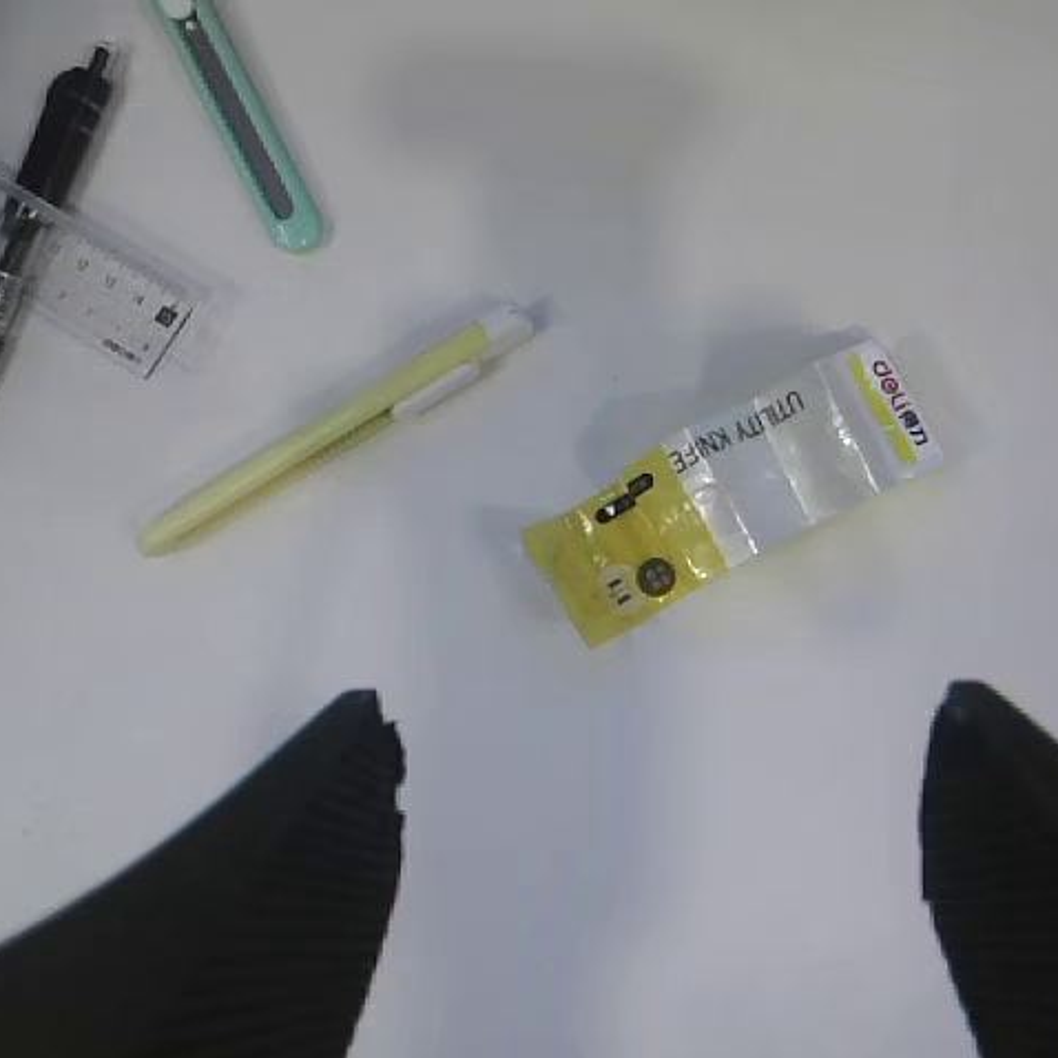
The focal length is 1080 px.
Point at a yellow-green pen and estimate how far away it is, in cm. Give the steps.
Position in the image: (445, 366)
Endpoints: (143, 552), (527, 319)
Size in pixels = √((527 - 143)² + (552 - 319)²) = 449 px
Real size ≈ 12.7 cm
Depth = focal length × real size / size in pixels = 1080 × 12.7 / 449 = 30.5 cm
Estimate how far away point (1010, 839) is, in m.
0.094
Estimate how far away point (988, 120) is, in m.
0.322
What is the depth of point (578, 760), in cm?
31.1
